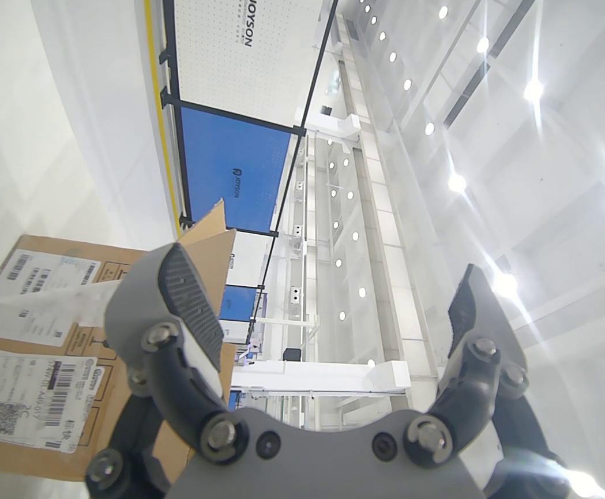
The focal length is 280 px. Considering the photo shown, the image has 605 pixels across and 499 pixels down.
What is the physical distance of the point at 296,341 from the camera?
7200 mm

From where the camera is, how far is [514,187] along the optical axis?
157.81 inches

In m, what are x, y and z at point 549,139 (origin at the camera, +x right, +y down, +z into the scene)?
(3.488, -1.566, 3.488)

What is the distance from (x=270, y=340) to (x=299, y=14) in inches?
258.79

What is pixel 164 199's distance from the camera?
269.8 cm

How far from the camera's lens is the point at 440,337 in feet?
17.133

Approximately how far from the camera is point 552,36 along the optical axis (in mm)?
3321

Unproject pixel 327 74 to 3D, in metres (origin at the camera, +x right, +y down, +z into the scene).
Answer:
(0.732, -5.289, 8.202)

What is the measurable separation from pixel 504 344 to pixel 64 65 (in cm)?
173.0

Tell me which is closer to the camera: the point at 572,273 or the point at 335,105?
the point at 572,273

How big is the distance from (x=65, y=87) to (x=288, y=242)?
6834 millimetres

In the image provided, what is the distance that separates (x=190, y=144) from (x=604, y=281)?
5019mm

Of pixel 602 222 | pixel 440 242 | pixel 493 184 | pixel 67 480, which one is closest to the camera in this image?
pixel 67 480

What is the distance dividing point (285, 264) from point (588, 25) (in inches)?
287.69

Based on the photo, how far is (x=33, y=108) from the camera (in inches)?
12.24

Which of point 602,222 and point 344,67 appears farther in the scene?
point 344,67

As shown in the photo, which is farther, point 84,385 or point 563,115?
point 563,115

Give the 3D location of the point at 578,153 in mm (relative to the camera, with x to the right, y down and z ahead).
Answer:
(3611, -1269, 3152)

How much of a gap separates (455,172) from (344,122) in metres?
3.531

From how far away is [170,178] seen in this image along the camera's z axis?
270.3cm

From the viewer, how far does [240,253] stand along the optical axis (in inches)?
147.91

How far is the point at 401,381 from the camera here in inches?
196.76

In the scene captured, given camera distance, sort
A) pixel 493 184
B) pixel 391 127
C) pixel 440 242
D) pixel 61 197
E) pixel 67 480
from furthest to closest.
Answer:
pixel 391 127, pixel 440 242, pixel 493 184, pixel 61 197, pixel 67 480
